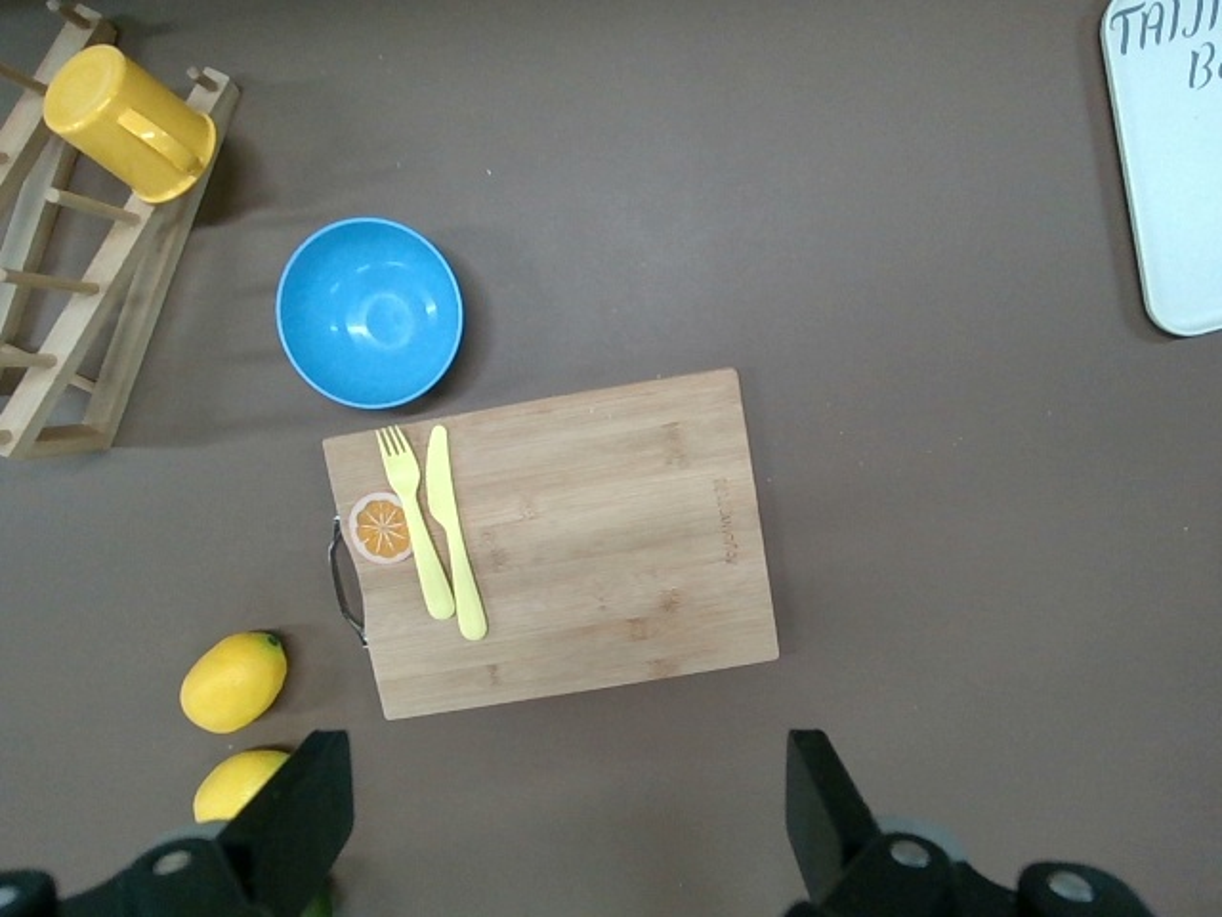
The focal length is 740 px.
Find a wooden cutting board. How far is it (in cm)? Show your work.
Location: (608, 507)
Edge pixels: (359, 578), (756, 513)
Size in the image = √((756 - 359)² + (578 - 513)²) = 402 px
Real size ≈ 32.1 cm
Depth = focal length × real size / size in the image = 740 × 32.1 / 402 = 59.1 cm
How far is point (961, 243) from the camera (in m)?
0.571
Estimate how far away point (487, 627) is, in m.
0.595
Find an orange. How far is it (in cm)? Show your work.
Location: (375, 524)
Edge pixels: (379, 493), (379, 562)
Size in the image = 562 - 493 = 69 px
Real size ≈ 5.5 cm
Depth = focal length × real size / size in the image = 740 × 5.5 / 69 = 59.0 cm
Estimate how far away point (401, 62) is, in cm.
55.9
